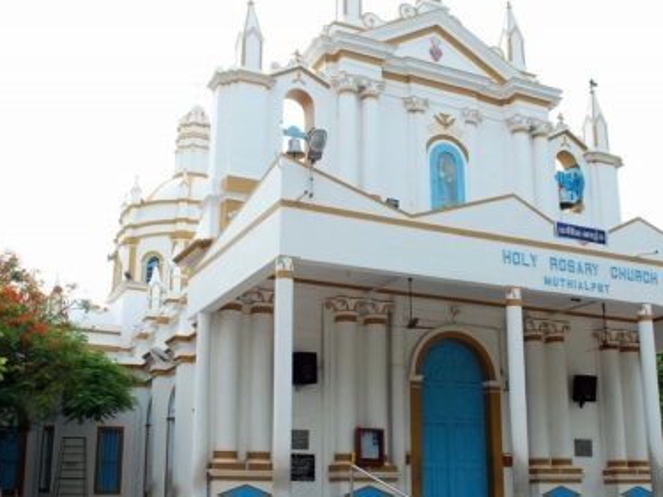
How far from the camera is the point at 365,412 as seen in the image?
628 inches

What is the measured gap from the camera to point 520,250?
14802 mm

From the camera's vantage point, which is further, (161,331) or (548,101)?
(161,331)

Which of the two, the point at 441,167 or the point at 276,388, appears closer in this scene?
the point at 276,388

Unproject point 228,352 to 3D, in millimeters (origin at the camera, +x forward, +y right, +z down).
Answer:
(15528, -1744, 1778)

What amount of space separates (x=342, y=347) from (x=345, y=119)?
4.51 meters

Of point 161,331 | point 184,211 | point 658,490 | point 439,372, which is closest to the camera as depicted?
point 658,490

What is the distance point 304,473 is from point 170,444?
7.74 m

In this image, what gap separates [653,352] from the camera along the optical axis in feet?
50.7

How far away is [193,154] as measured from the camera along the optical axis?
39159mm

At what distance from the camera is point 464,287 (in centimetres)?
1570

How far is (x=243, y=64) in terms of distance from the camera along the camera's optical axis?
57.2ft

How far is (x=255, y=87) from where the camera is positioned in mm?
17292

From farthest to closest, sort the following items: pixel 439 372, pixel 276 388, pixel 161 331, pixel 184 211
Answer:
1. pixel 184 211
2. pixel 161 331
3. pixel 439 372
4. pixel 276 388

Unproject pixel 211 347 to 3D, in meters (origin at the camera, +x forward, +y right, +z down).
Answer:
(16.00, -2.10, 1.74)

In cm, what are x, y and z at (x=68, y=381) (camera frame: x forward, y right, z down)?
(2215, -636, 321)

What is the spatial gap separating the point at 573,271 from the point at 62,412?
1495 centimetres

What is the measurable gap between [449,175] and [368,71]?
266 centimetres

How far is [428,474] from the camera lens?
16.6 m

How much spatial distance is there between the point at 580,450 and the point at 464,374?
9.86 feet

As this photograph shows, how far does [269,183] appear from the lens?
13749 mm

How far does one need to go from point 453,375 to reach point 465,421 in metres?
0.91

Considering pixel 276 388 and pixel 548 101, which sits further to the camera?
pixel 548 101
